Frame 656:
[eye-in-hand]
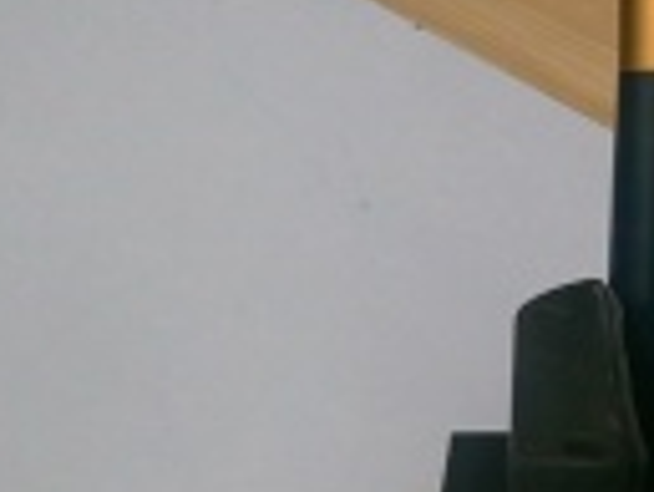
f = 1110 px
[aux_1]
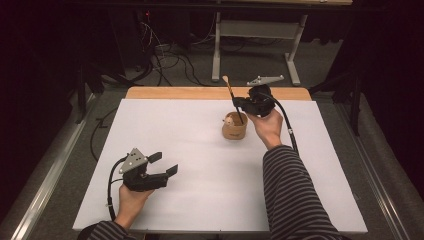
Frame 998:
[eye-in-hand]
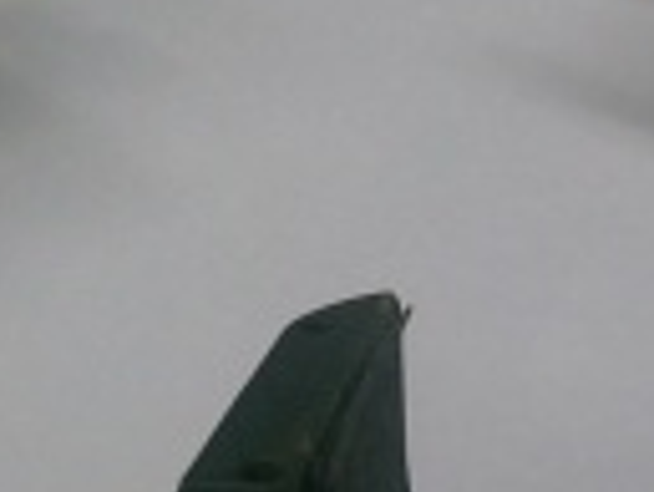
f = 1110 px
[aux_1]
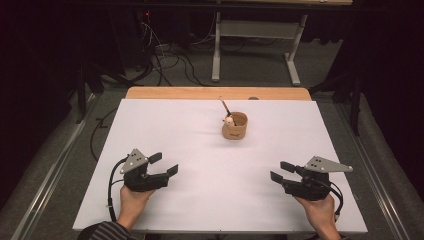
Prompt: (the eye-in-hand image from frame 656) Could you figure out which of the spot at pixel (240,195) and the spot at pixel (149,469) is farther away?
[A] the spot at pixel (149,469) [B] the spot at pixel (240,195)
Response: B

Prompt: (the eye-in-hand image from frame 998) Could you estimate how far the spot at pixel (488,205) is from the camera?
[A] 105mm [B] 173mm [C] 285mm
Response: C

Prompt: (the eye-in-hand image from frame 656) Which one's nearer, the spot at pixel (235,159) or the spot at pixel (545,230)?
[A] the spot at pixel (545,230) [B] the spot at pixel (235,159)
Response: A

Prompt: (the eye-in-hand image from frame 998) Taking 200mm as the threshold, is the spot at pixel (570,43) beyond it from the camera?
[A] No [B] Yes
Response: B

